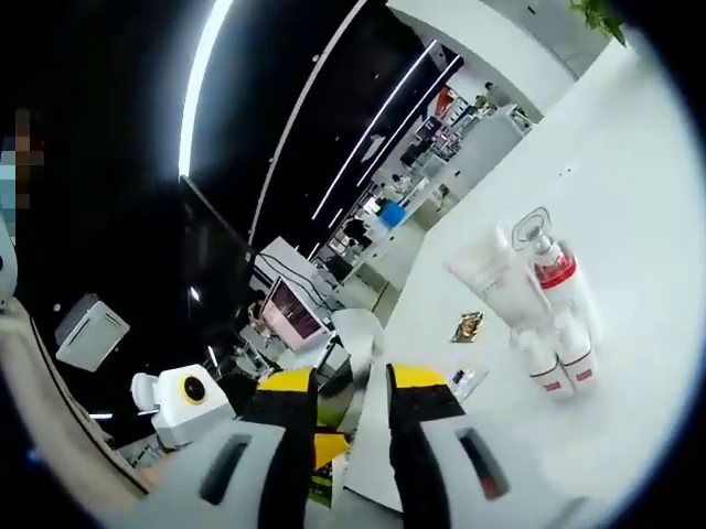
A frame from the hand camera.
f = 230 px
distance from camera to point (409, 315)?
roughly 64.8 cm
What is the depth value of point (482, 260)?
roughly 16.6 cm
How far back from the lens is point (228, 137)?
roughly 190.7 cm
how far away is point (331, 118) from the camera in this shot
roughly 302.7 cm
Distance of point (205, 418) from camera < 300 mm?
yes
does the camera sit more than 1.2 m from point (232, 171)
yes
